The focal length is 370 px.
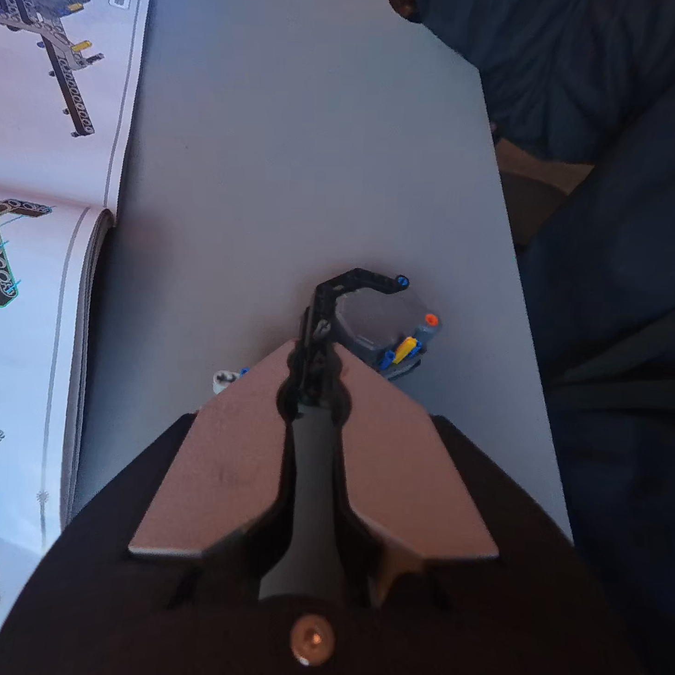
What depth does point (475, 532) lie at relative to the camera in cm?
6.5

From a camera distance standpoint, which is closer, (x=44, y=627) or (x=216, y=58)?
(x=44, y=627)

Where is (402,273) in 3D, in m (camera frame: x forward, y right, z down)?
(0.229, 0.037, -0.036)

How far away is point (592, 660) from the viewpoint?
48mm

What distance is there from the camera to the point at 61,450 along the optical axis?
0.118m

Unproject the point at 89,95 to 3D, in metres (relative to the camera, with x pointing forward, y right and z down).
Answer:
(0.197, -0.127, -0.121)

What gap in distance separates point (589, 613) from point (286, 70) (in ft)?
0.996

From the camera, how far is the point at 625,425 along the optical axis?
236mm

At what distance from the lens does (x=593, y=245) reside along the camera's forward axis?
0.282 m

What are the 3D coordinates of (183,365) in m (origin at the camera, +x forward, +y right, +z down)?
(0.160, -0.069, 0.014)

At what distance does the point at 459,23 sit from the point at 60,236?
1.119 feet

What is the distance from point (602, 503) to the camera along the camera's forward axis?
23.3 cm

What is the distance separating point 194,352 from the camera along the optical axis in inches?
6.50

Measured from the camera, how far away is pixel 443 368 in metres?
0.211

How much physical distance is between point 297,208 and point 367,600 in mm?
200

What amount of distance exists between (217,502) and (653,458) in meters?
0.259

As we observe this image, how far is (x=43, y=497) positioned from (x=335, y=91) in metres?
0.282

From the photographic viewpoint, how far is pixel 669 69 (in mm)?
292
